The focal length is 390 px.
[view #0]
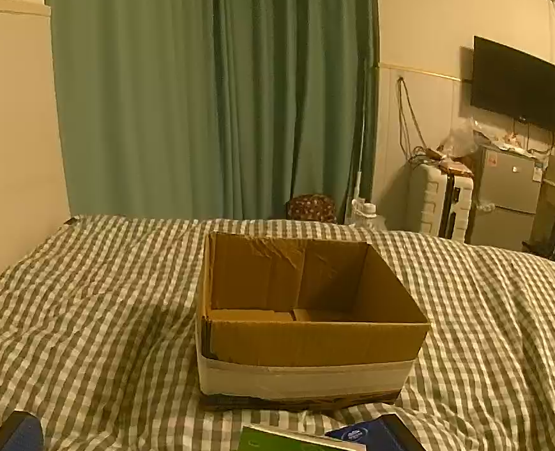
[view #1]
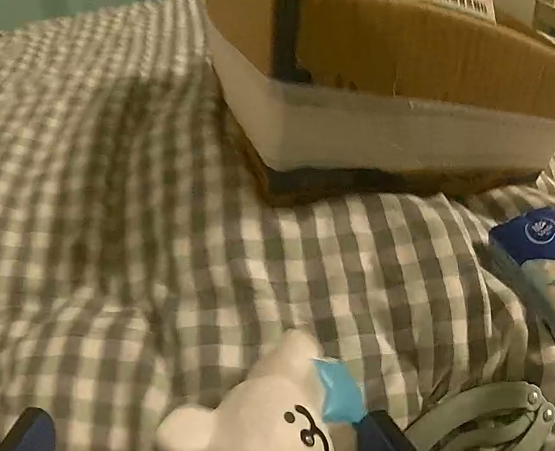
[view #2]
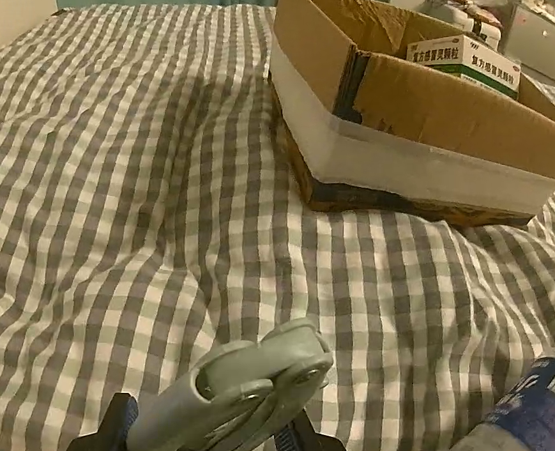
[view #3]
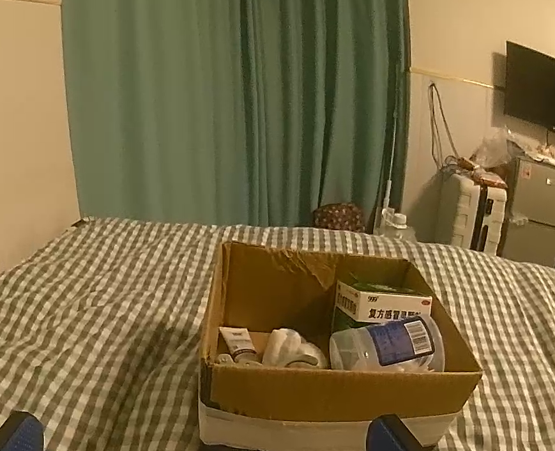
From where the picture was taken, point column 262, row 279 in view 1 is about 0.18 m away.
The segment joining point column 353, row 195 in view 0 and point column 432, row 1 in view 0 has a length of 1.36 m.
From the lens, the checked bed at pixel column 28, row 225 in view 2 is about 0.22 m away.
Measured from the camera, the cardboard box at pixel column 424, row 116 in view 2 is 0.20 m away.
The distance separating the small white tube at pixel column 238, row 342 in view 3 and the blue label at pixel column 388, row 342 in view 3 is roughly 0.17 m.
